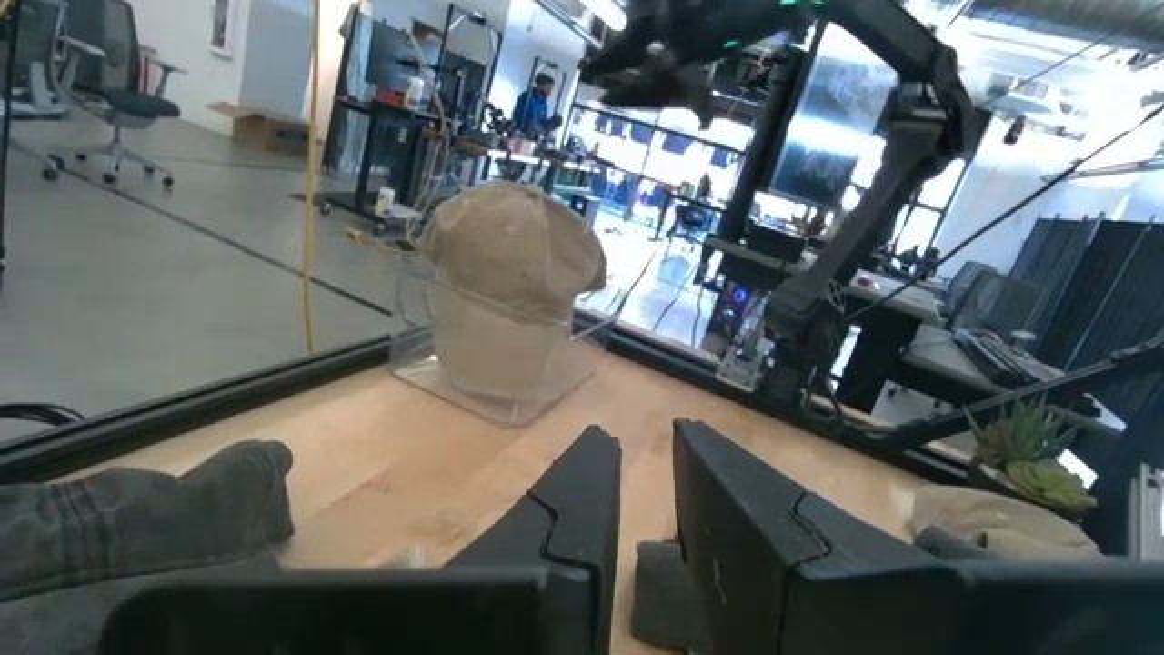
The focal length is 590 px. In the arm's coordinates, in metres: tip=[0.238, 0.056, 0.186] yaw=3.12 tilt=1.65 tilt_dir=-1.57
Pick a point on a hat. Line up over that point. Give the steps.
Hat: pixel (511, 246)
Spot straight below the gripper: below the image
Gap right in the image ≈ -0.073 m
Gap up in the image ≈ 0.440 m
Image right, in the arm's axes = (cos(yaw), sin(yaw)) = (cos(3.12), sin(3.12)) = (-1.000, 0.022)
Image up, in the arm's axes = (-sin(yaw), cos(yaw)) = (-0.022, -1.000)
Move = gap right × image right + gap up × image up = -0.073 × (-1.000, 0.022) + 0.440 × (-0.022, -1.000) = (0.063, -0.442) m
New position = tip + move = (0.238, 0.056) + (0.063, -0.442) = (0.301, -0.386) m
Length of the move = √(0.063² + (-0.442)²) = 0.446 m
Lined up already (within 0.02 m)? 0.446 ≥ 0.02, so no
